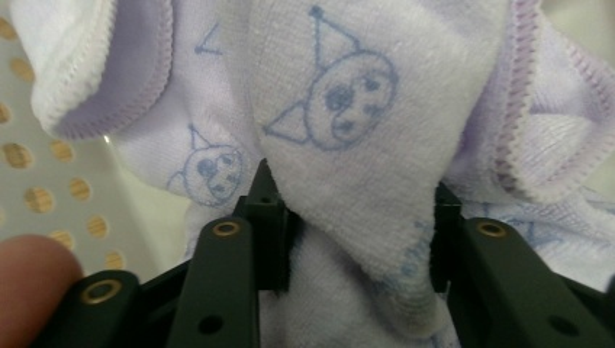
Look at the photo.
Depth-wise, which is further back, the surface at (356,18) or the surface at (151,147)?
surface at (151,147)
Could you check which is nearer to the camera, the surface at (530,183) or the surface at (406,36)?
surface at (406,36)
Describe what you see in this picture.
A black two-jawed gripper is at a crumpled, pale printed cloth, with a light surface full of holes on the left and a fingertip in the lower left corner.
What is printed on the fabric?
It has blue line drawings of a cartoon face with pointed ears.
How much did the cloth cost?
Can't tell from the photo.
Let me know whether the pale lilac cloth located at (341,93) is farther from the camera than 2 inches. Answer yes or no.
Yes
